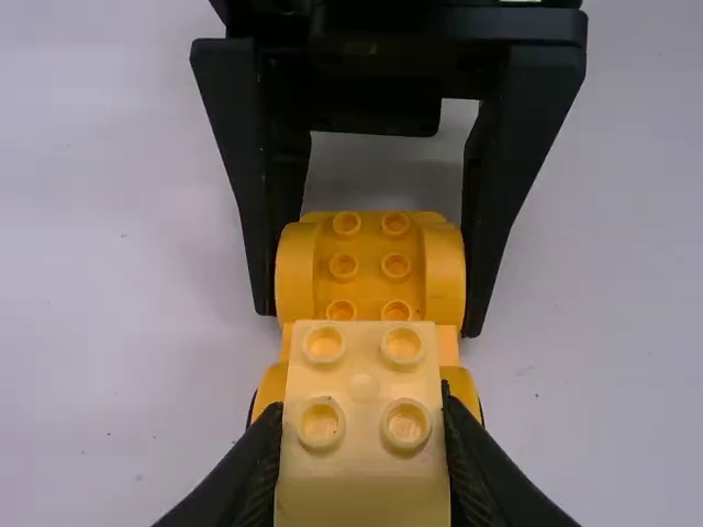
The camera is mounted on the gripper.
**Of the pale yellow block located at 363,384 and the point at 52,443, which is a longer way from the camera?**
point at 52,443

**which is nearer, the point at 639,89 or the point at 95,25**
point at 639,89

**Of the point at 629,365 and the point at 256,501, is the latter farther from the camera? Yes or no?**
No

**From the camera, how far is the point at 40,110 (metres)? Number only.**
0.208

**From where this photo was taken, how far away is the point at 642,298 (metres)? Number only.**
0.152

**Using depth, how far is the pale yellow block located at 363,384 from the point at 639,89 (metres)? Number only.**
0.212

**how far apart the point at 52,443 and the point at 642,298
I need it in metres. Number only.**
0.201

